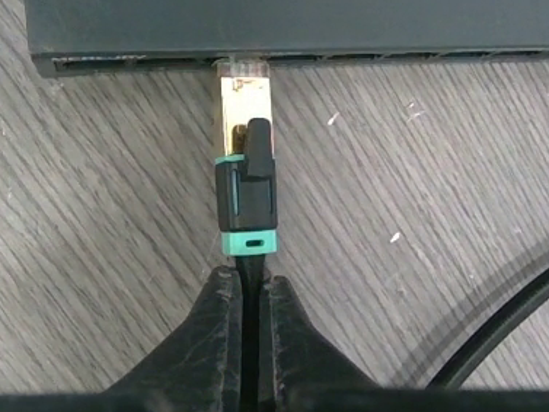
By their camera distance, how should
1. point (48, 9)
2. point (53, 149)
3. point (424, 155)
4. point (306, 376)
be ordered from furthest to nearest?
point (424, 155), point (53, 149), point (48, 9), point (306, 376)

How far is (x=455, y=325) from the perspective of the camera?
0.555 feet

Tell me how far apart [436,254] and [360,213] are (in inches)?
0.96

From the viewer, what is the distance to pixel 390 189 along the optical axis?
0.537 feet

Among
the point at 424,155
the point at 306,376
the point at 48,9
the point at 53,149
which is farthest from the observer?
the point at 424,155

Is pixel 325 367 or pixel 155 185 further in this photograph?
pixel 155 185

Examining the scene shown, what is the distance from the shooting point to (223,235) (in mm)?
131

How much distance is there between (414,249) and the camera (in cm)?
16.6

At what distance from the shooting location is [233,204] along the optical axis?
0.130 meters

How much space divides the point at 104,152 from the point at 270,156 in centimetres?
4.0

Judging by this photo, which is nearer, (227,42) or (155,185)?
(227,42)

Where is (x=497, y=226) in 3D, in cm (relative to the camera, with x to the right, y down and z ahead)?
(6.1, 0.6, 17.2)

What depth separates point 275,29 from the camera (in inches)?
5.09

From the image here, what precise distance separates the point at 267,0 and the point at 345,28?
0.70 inches

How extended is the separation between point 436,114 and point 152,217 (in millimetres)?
78

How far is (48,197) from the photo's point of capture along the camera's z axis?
14.1 centimetres

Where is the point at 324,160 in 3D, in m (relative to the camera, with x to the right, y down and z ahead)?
(0.012, -0.011, 0.159)

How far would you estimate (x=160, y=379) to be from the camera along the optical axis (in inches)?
3.28

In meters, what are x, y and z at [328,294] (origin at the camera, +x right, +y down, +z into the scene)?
(0.014, 0.022, 0.160)

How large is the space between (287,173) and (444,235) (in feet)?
0.152

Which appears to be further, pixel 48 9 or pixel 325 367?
pixel 48 9

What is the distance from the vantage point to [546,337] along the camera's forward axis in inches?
6.97
